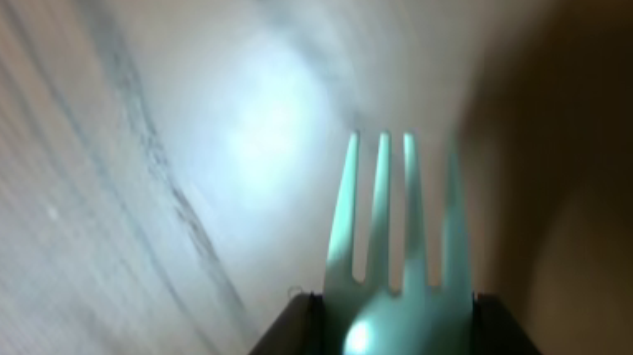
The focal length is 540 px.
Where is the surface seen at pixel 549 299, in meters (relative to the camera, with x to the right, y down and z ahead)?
(0.061, 0.032, 0.137)

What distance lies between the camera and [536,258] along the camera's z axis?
13.3 centimetres

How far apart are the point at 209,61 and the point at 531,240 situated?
0.093 metres

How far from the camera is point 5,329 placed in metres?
0.206

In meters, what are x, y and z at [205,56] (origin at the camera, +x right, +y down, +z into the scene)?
(-0.027, -0.030, 0.137)

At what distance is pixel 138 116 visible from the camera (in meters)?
0.150

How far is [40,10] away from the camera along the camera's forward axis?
14.5 cm

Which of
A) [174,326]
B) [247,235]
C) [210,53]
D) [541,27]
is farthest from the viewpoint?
[174,326]

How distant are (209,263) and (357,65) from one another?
7.7cm

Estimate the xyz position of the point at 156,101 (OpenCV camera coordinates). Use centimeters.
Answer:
(-4.2, -2.0, 14.7)

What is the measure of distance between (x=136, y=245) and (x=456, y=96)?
10.7cm

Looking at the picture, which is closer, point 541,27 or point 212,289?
point 541,27

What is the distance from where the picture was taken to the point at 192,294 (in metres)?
0.173

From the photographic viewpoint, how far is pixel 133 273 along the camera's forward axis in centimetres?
17.6

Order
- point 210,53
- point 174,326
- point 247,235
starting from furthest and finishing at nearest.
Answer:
point 174,326
point 247,235
point 210,53

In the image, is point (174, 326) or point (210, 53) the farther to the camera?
point (174, 326)

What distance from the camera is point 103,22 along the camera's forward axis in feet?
0.463

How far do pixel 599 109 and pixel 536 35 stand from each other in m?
0.022

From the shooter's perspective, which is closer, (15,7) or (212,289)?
(15,7)

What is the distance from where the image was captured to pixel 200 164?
0.495 feet

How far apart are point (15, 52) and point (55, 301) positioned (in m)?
0.085

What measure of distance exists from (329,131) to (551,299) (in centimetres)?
7.3

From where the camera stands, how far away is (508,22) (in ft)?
0.363
